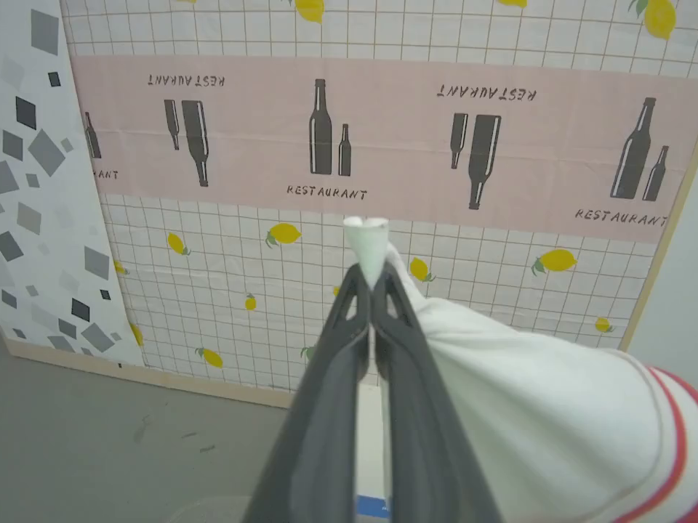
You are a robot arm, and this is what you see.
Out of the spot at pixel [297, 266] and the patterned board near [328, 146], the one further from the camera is the spot at pixel [297, 266].
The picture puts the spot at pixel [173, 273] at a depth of 910 mm.
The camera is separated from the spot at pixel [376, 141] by 688 mm.
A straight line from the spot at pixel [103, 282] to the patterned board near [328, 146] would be 733 mm long.
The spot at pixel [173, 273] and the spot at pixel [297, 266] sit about 336 mm from each other.
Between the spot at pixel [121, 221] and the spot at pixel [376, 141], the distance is 658 mm.
